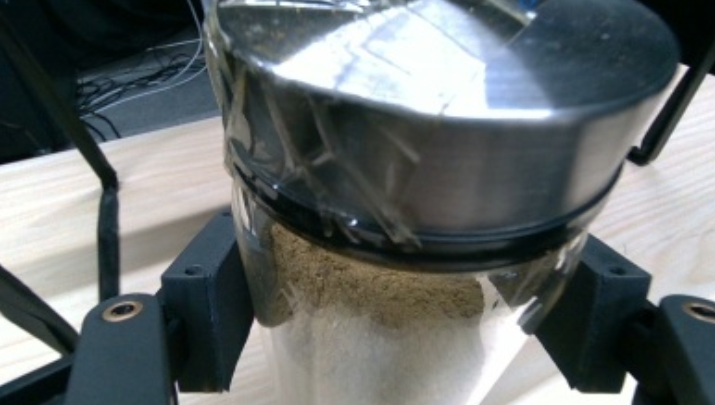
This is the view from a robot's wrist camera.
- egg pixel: No egg in this image
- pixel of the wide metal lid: (x=447, y=95)
